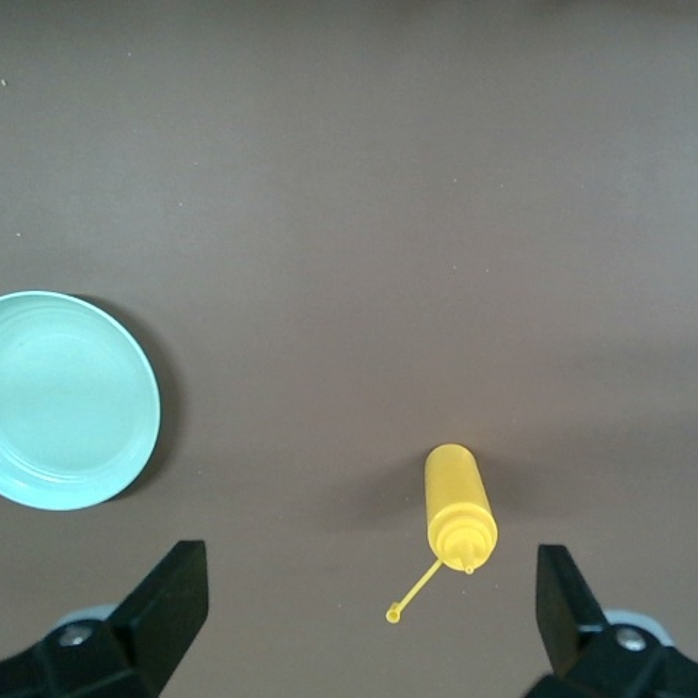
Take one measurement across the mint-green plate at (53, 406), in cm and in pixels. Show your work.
Physical span ~ 19.8 cm
Opposite edges: (52, 293), (52, 509)
Apparent span = 509 - 293 = 216 px
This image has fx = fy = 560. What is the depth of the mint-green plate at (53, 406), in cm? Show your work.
Depth = focal length * physical span / apparent span = 560 * 19.8 / 216 = 51.3 cm
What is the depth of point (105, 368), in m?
0.502
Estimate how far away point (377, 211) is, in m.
0.484
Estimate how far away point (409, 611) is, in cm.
54.8
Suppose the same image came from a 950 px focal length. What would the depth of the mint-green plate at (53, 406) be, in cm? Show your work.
Depth = focal length * physical span / apparent span = 950 * 19.8 / 216 = 87.1 cm
